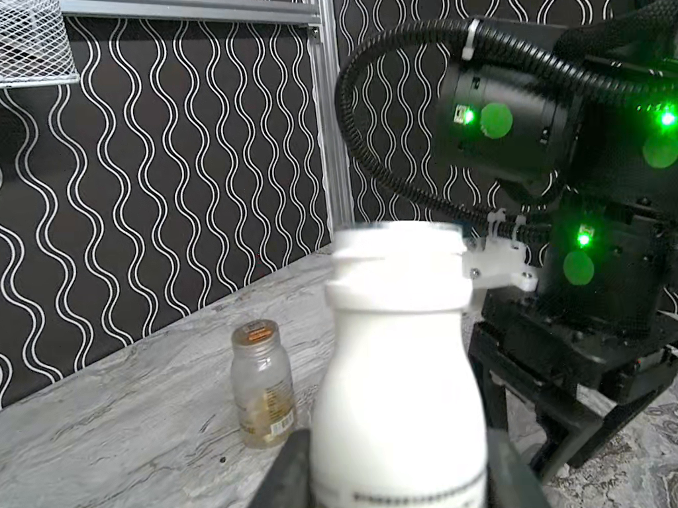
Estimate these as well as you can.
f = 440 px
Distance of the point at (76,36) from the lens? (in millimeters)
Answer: 567 mm.
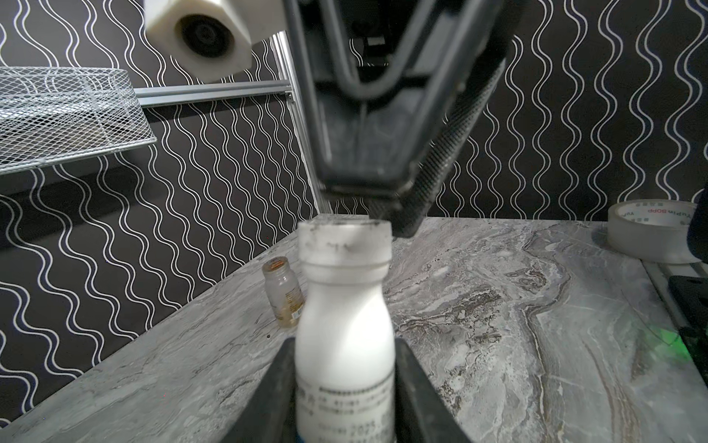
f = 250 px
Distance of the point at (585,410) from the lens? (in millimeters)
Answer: 211 mm.
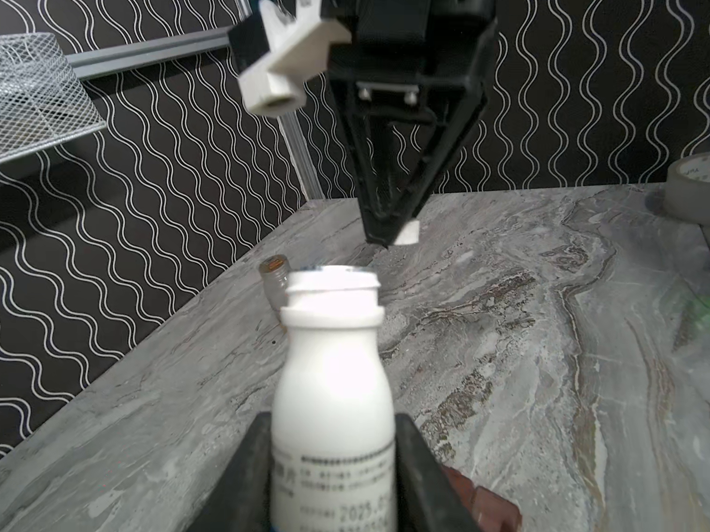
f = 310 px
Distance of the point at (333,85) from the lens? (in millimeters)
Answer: 137 mm.
